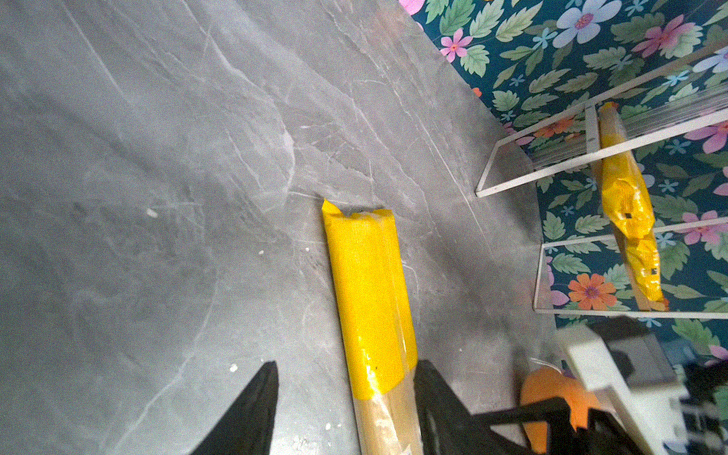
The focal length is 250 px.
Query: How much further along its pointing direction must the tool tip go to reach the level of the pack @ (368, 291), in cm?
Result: 11.2
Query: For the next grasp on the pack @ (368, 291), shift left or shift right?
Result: right
